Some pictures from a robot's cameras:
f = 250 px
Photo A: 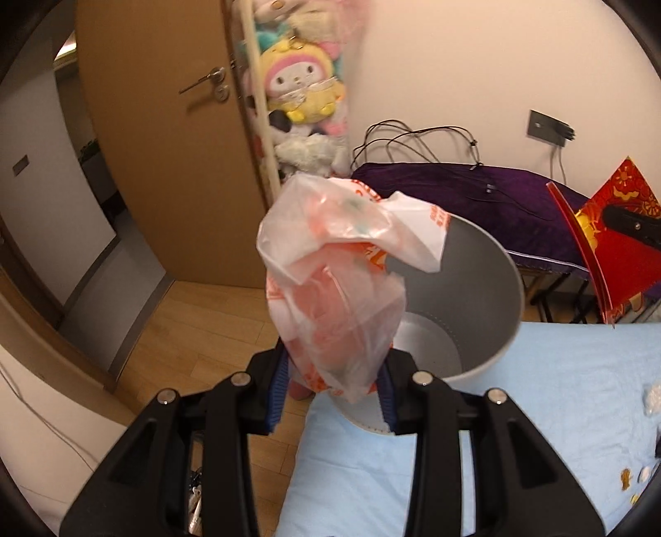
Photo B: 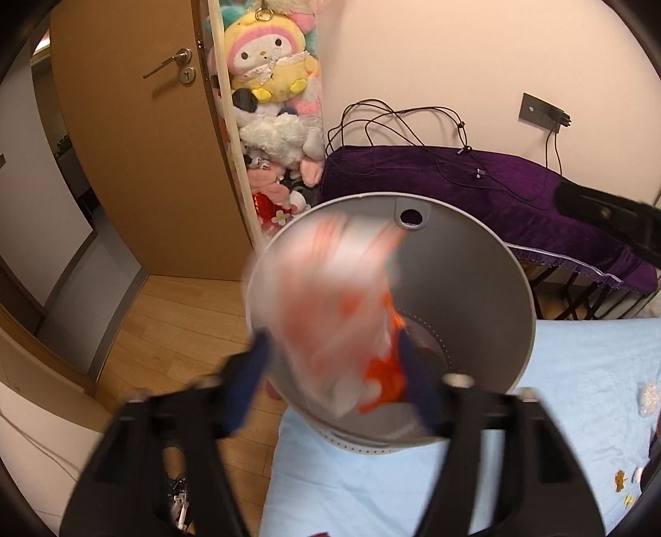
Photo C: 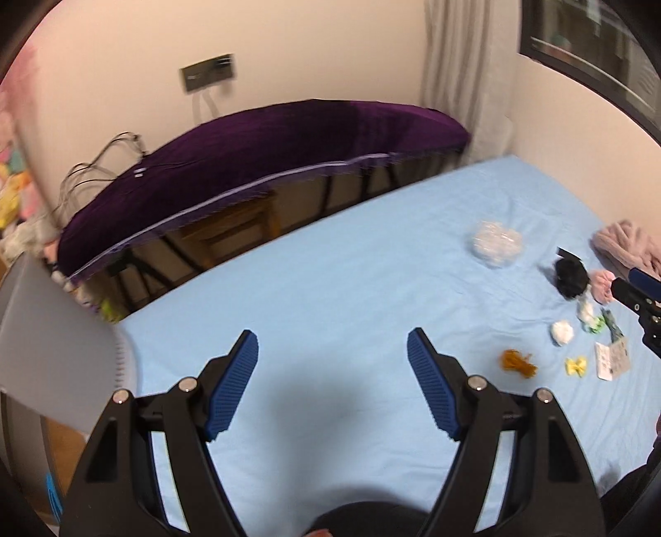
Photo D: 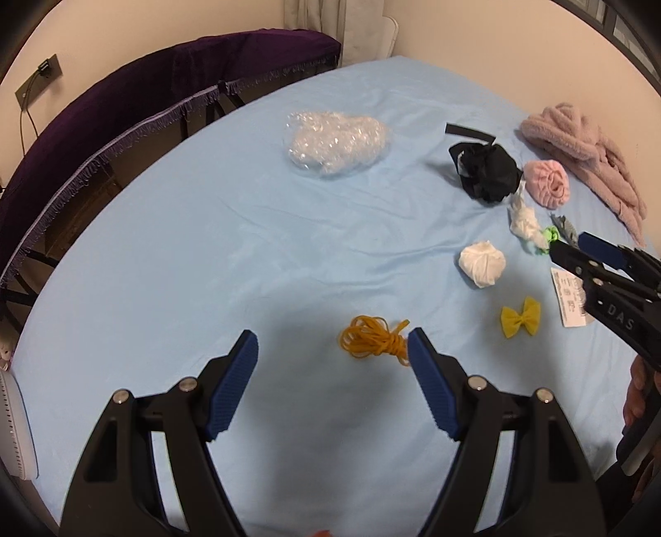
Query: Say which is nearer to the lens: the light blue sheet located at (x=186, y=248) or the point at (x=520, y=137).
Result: light blue sheet located at (x=186, y=248)
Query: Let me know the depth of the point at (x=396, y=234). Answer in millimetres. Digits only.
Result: 271
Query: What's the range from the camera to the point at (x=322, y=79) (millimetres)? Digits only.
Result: 493
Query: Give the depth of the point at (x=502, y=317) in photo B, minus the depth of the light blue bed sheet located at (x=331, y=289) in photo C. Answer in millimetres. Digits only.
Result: -251
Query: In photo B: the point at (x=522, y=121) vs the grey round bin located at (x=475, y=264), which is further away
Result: point at (x=522, y=121)
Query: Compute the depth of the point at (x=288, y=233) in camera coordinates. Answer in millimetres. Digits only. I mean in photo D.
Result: 270
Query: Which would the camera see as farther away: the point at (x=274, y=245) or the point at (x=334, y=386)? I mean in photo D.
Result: point at (x=274, y=245)
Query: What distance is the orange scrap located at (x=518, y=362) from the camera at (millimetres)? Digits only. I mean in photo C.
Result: 314
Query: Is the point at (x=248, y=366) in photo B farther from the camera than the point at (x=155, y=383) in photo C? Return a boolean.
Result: False
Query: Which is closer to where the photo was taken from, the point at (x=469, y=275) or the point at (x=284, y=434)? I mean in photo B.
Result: point at (x=469, y=275)
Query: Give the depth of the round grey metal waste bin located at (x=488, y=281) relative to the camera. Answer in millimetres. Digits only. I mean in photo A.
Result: 267
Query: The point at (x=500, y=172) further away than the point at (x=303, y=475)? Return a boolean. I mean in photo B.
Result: True
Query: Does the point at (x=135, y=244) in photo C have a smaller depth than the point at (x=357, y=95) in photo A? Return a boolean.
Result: True
